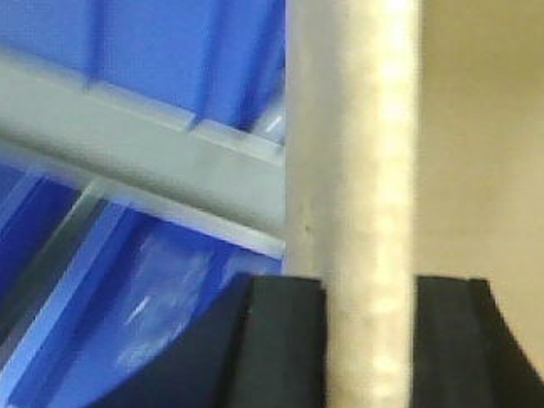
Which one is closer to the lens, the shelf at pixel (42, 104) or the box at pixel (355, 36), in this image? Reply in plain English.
Comparing how far the shelf at pixel (42, 104) and the box at pixel (355, 36) are from the camera, the nearer is the box.
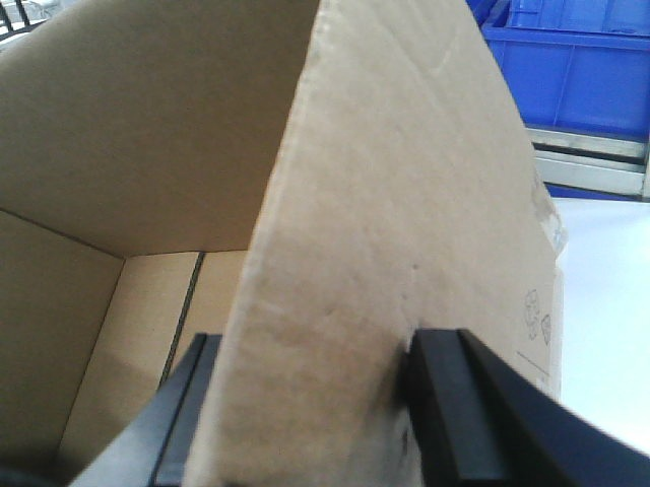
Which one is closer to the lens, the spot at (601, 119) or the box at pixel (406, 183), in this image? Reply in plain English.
Comparing how far the spot at (601, 119) and the box at pixel (406, 183) are from the camera, the nearer is the box at pixel (406, 183).
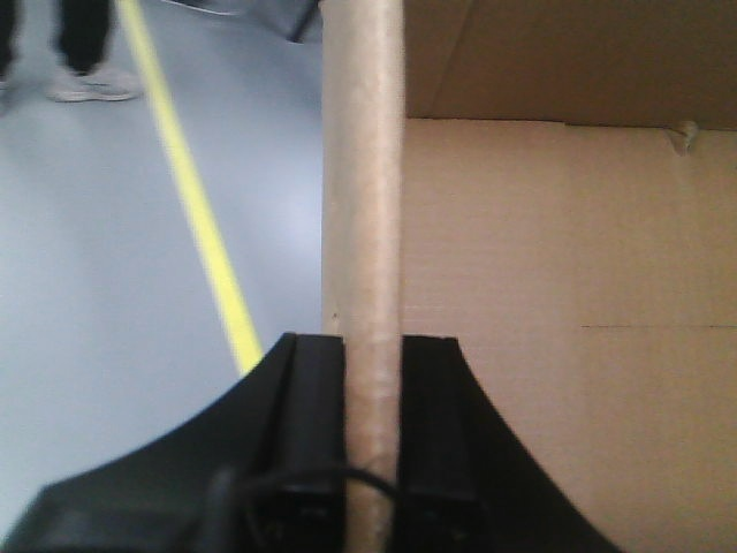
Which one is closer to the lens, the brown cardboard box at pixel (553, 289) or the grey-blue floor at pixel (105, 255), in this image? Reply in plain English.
Comparing how far the brown cardboard box at pixel (553, 289) and the grey-blue floor at pixel (105, 255) are from the camera, the nearer is the brown cardboard box.
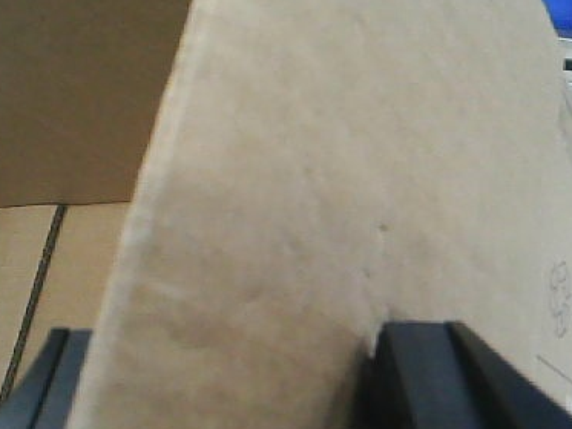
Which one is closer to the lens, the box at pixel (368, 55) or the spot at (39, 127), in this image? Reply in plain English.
Comparing how far the box at pixel (368, 55) and the spot at (39, 127) are from the camera, the nearer is the box at pixel (368, 55).
